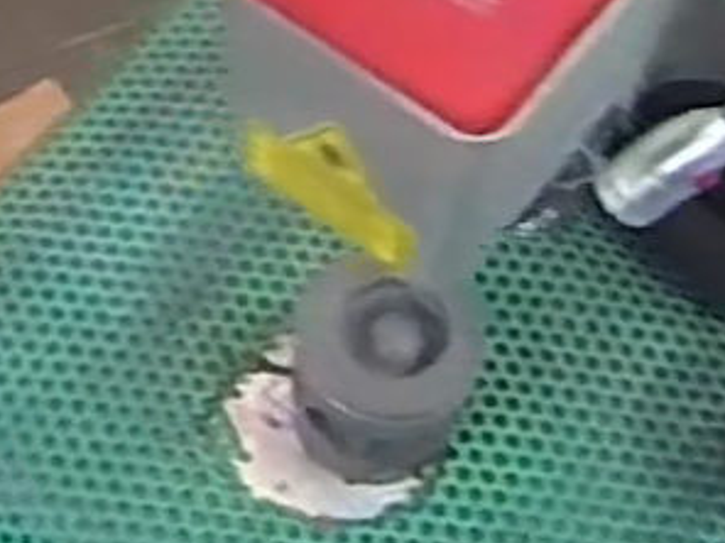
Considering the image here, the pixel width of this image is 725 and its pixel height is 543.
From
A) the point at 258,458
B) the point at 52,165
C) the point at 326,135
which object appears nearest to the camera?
the point at 326,135

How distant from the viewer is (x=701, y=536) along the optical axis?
86.6 centimetres

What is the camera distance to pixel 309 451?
84.3 centimetres

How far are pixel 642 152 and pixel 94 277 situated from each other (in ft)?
1.103

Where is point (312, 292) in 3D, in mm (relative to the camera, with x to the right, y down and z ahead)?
(-27, 11, 876)

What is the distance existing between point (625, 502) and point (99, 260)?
31.4 cm

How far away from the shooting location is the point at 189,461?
2.766ft

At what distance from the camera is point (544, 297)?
91.0cm

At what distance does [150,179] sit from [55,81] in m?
0.977

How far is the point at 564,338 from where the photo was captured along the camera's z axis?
35.69 inches

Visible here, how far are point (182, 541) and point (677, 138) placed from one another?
1.054ft

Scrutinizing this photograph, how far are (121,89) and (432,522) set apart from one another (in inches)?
12.89

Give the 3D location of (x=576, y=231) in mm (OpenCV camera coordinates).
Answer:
(119, -23, 912)

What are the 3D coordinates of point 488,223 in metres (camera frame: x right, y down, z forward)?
(0.044, -0.017, 0.569)

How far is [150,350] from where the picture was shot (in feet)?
2.856

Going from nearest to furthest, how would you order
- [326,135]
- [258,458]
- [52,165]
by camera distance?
1. [326,135]
2. [258,458]
3. [52,165]

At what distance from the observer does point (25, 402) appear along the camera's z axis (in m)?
0.845

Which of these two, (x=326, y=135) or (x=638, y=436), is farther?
(x=638, y=436)

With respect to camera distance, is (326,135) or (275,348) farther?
(275,348)

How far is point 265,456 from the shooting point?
2.795 ft

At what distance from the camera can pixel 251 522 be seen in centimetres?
82.9

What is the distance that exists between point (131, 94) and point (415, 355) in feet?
0.947
